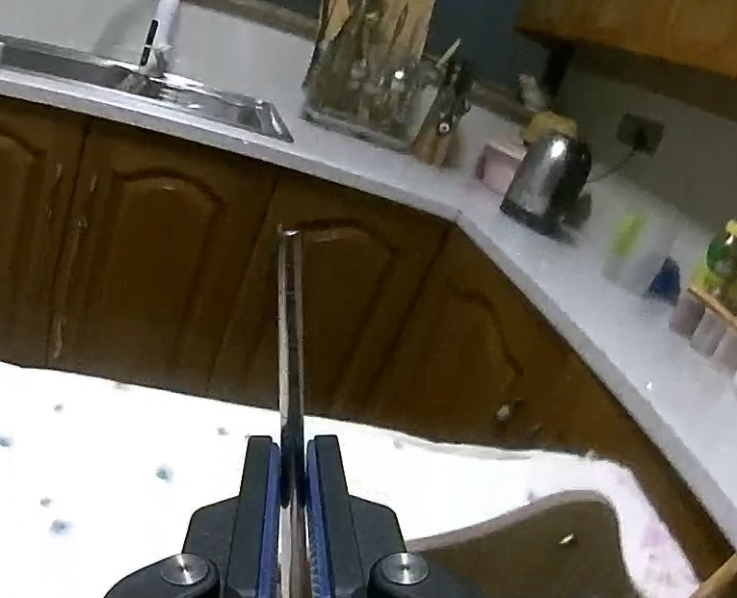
The estimated depth of the spot at pixel (152, 34) from the camera is 48 in.
Subtracting the depth of the wooden holder at (525, 559) from that of the spot at pixel (701, 377) gives 24 in.
The spot at pixel (509, 422) has a depth from the camera of 34 in.
distance from the spot at pixel (200, 564) to the wooden holder at (525, 559) is roughly 5 in
The distance between the lens and the spot at pixel (200, 564) is 3 in.
The spot at pixel (701, 377) lies at a distance from the spot at pixel (29, 151) of about 45 in.
In the depth comparison of the spot at pixel (29, 151) and the spot at pixel (330, 85), the closer one is the spot at pixel (29, 151).
The distance from the camera to the spot at pixel (202, 226) is 40 in.
